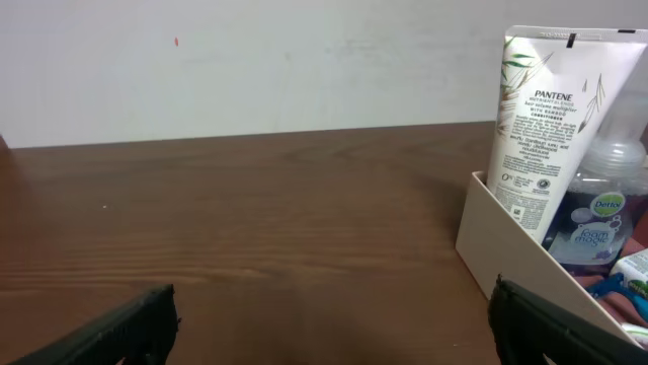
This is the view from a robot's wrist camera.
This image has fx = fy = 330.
please estimate depth for the spot at (294, 64) -> The camera is 54.6 cm from the spot at (294, 64).
How far away does the bottle at (597, 207) sit from the point where this was shot? -> 26.1 cm.
What's the depth to the tube at (542, 122)? -> About 22.7 cm.
What is the distance between the camera and the spot at (238, 159)? -> About 53.0 cm from the camera.
The spot at (133, 134) vs the spot at (139, 301): is the first one farther from the camera? Reply YES or NO. -> YES
